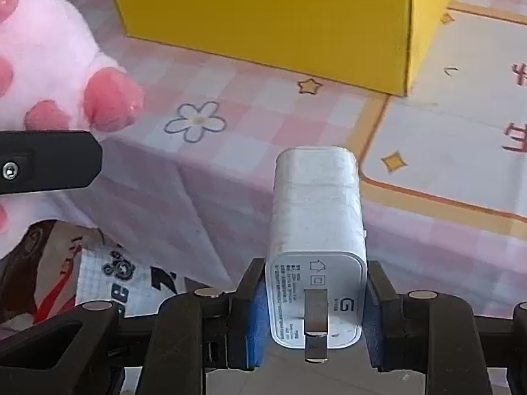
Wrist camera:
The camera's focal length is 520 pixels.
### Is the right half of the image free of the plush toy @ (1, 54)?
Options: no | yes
yes

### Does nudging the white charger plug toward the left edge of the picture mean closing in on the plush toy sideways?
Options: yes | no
yes

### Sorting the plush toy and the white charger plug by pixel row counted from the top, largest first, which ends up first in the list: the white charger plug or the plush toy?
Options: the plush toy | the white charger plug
the white charger plug

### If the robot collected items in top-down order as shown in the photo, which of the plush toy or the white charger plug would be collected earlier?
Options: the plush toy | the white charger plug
the plush toy

